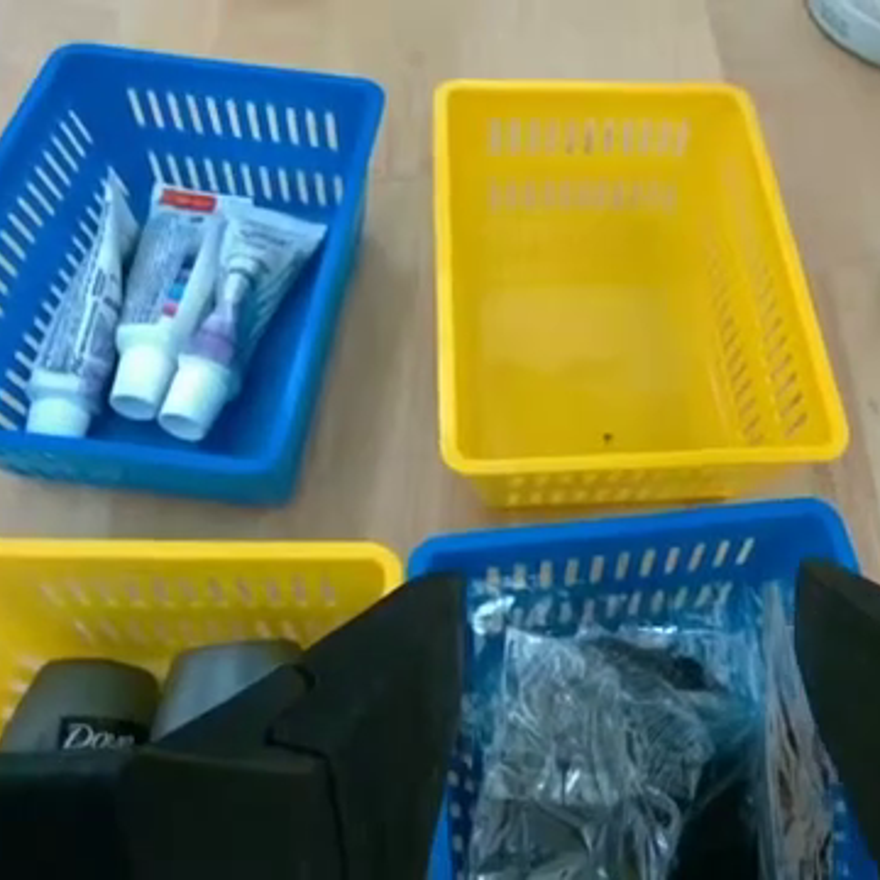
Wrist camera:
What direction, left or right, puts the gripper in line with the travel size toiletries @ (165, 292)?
left
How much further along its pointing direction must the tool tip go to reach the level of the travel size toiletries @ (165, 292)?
17.3 centimeters
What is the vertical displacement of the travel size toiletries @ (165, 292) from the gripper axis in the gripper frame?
up: 1.4 centimeters
